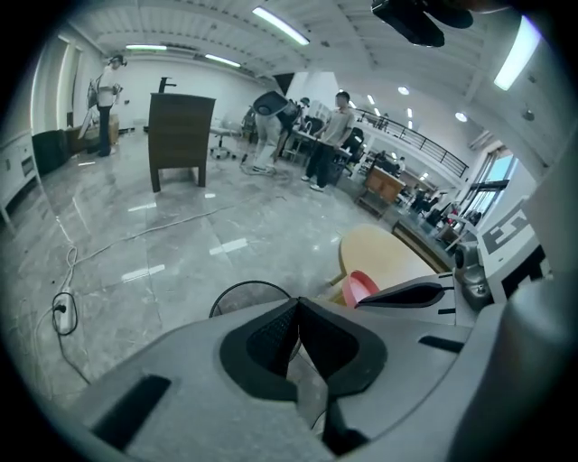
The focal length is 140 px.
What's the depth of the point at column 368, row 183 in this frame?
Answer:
Estimated at 82.4 in.
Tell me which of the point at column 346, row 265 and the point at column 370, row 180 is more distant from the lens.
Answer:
The farther one is the point at column 370, row 180.
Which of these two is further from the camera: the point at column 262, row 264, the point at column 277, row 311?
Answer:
The farther one is the point at column 262, row 264.
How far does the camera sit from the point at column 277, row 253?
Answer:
Roughly 32.5 in from the viewpoint.
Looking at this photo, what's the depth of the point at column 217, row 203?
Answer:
Roughly 38.3 in.
